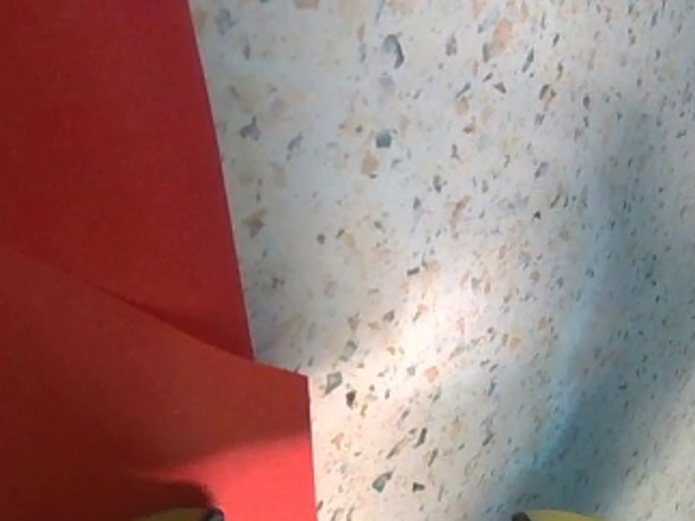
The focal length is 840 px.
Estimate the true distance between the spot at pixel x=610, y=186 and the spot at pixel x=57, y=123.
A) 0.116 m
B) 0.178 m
A)

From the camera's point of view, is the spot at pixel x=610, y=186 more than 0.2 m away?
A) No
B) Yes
A)

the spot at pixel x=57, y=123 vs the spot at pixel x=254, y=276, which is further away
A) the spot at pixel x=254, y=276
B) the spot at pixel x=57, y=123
A)

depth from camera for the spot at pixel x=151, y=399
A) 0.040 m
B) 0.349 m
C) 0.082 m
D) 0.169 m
C)

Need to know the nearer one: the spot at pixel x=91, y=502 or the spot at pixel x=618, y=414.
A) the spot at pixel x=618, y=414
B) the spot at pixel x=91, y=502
B)

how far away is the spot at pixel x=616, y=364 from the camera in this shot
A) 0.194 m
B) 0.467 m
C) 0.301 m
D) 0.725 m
A)

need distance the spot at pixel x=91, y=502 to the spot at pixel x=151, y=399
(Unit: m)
0.011 m

